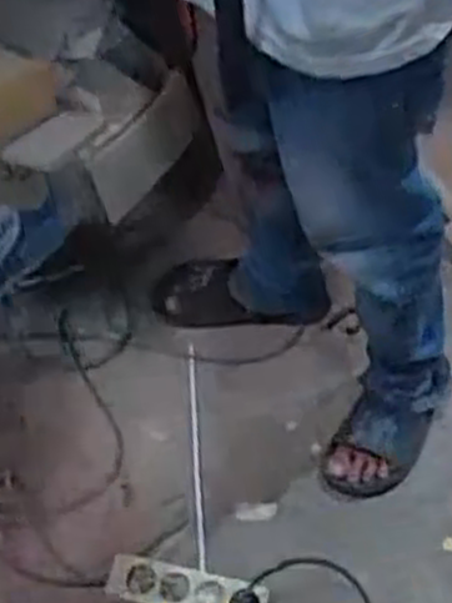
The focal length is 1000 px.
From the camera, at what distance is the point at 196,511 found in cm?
135.8

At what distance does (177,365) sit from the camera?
152.5 centimetres

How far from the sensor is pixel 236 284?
4.891ft

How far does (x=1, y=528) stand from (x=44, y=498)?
77mm

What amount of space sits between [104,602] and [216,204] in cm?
68.6

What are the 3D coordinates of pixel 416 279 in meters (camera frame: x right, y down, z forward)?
(0.222, -0.026, 1.166)

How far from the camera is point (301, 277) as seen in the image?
1.477 meters

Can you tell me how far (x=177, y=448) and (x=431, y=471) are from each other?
0.361 metres

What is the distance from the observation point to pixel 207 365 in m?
1.544

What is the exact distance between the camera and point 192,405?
1505 mm

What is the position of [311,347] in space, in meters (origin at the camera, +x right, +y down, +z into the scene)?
(0.132, 0.072, 1.547)

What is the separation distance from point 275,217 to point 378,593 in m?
0.513

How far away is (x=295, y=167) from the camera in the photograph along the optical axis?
98.0 centimetres

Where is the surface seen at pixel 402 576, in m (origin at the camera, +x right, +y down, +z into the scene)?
(0.231, 0.360, 1.307)

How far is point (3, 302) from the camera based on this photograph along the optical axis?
59.21 inches

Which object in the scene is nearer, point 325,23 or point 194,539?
point 325,23

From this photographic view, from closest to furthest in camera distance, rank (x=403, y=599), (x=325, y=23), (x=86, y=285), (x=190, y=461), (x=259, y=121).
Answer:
(x=325, y=23), (x=259, y=121), (x=403, y=599), (x=190, y=461), (x=86, y=285)

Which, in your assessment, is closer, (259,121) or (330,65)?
(330,65)

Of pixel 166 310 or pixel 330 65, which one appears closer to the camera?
pixel 330 65

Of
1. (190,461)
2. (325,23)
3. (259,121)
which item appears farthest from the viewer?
(190,461)

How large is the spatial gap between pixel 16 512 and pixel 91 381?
236 mm

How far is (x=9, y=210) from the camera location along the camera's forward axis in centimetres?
136.6

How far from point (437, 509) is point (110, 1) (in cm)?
85.5
